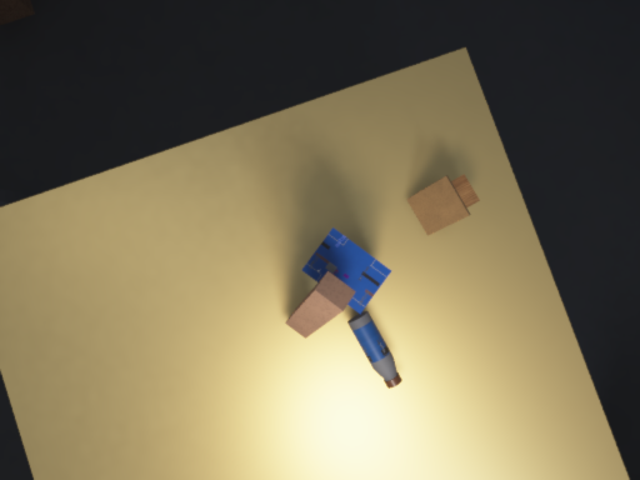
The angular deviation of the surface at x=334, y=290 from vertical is 65 deg.
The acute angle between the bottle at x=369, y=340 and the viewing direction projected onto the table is 30 deg.
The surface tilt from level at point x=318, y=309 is 65 deg.
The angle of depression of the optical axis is 87 deg.
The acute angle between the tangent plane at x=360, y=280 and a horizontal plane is 0 deg.
